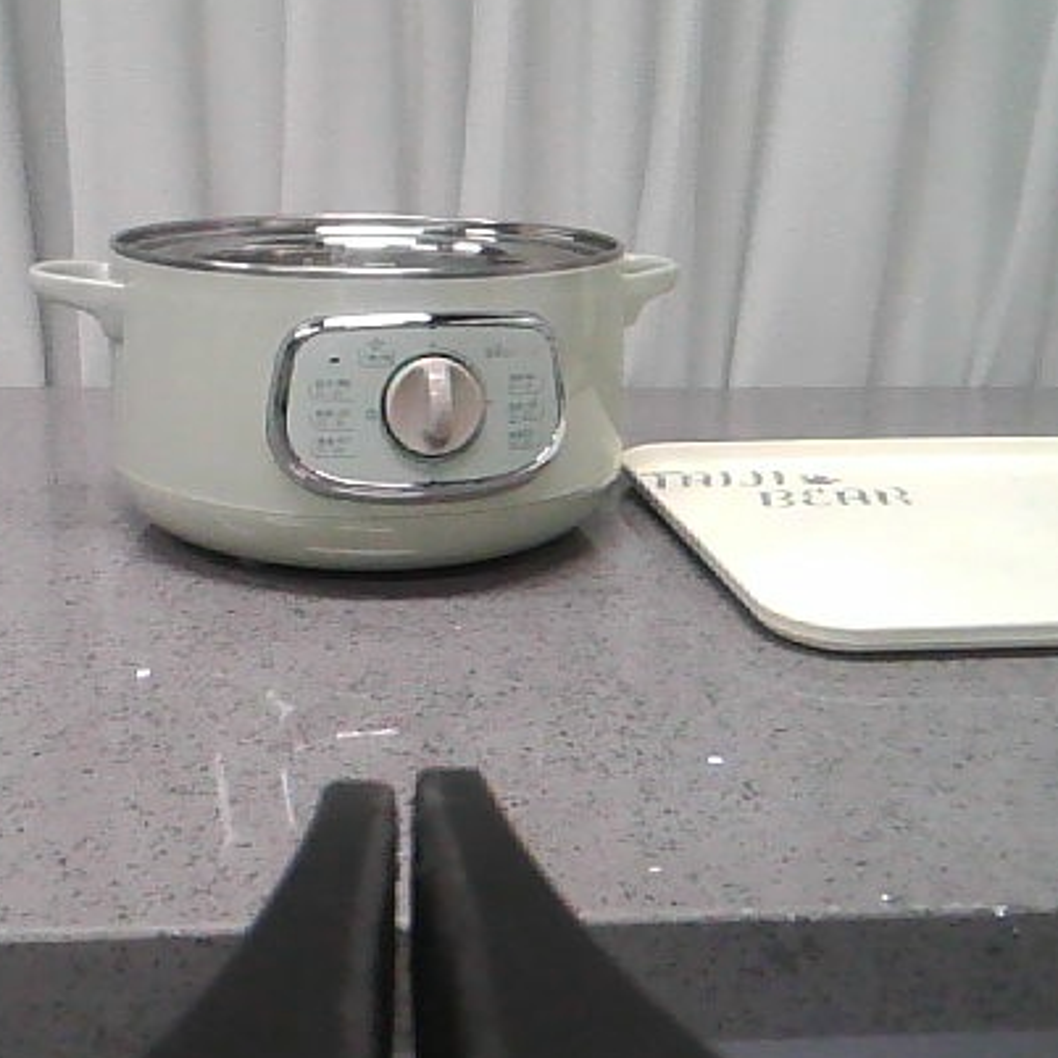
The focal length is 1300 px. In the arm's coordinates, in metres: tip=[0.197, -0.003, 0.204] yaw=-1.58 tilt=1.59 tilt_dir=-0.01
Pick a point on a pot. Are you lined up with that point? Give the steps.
Pot: pixel (369, 396)
Where the gripper would land if lowered straight down: below the image
Offset right in the image: about -0.004 m
Offset up in the image: about 0.393 m
Image right, in the arm's axes = (cos(yaw), sin(yaw)) = (cos(-1.58), sin(-1.58)) = (-0.009, -1.000)
Image up, in the arm's axes = (-sin(yaw), cos(yaw)) = (1.000, -0.009)
Move = offset right * image right + offset up * image up = -0.004 * (-0.009, -1.000) + 0.393 * (1.000, -0.009) = (0.393, 0.000) m
Goal = tip + move = (0.197, -0.003) + (0.393, 0.000) = (0.590, -0.003) m
Distance to move = sqrt(0.393^2 + 0.000^2) = 0.393 m
Lined up (within 0.02 m)? 0.393 >= 0.02, so no
